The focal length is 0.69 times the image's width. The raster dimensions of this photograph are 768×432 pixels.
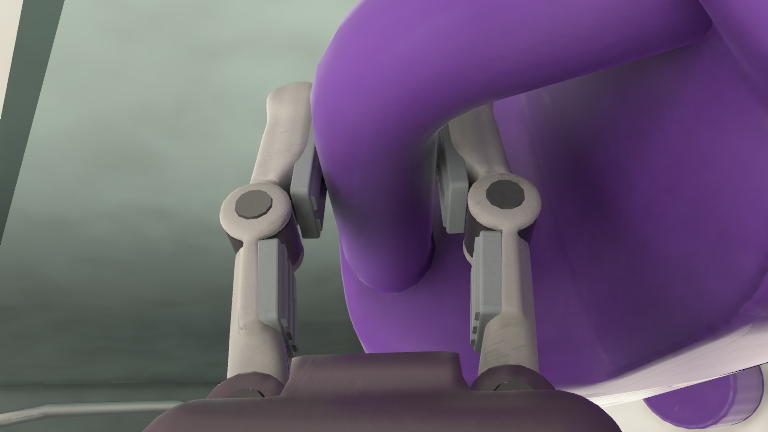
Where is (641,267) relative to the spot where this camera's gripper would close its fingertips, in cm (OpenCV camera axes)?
(4.7, 2.7, -2.3)

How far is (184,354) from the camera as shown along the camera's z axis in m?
1.519

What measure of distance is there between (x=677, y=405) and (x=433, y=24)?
0.319 meters

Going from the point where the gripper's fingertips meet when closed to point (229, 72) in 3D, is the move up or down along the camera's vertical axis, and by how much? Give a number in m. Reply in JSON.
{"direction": "up", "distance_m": 0.143}

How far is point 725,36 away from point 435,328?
0.333 feet

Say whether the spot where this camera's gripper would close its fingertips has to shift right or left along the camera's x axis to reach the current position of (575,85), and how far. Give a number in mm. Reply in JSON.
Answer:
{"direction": "right", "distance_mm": 40}

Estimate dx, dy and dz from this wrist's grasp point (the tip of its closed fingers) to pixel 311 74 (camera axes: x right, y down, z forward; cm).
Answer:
(-8.4, -14.7, 50.5)

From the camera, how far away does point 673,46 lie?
7.2 centimetres

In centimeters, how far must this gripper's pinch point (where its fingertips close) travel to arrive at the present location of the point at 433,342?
5.9

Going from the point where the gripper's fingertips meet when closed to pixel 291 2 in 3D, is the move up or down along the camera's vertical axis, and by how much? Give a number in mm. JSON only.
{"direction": "up", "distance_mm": 194}

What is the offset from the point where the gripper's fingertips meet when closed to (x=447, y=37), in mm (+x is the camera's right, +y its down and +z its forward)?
(9, -5, -50)

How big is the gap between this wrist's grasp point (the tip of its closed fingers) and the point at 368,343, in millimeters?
64

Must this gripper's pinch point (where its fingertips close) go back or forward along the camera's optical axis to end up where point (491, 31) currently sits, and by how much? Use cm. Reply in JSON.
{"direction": "back", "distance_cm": 5.1}

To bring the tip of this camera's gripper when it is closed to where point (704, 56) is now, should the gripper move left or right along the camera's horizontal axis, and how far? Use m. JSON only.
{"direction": "right", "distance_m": 0.043}

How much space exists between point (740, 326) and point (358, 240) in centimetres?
7.3

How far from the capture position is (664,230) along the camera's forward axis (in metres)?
0.086

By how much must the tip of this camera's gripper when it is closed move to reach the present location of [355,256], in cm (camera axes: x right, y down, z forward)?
(-0.6, 2.8, 1.5)

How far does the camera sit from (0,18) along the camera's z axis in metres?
0.498

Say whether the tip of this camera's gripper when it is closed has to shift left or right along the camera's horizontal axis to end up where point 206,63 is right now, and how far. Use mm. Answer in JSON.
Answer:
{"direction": "left", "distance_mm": 192}

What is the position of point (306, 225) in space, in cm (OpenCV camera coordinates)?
(-1.5, 0.2, 10.7)
